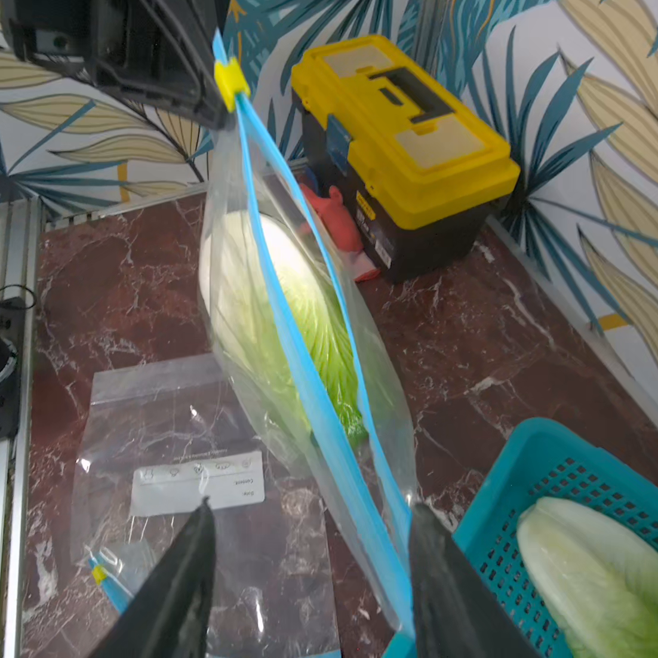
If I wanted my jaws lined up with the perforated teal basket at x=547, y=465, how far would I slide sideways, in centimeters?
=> 23.2cm to the right.
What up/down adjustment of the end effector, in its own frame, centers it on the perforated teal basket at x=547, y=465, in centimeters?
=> 22.8cm down.
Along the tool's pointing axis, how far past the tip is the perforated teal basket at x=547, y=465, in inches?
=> ~8.7in.
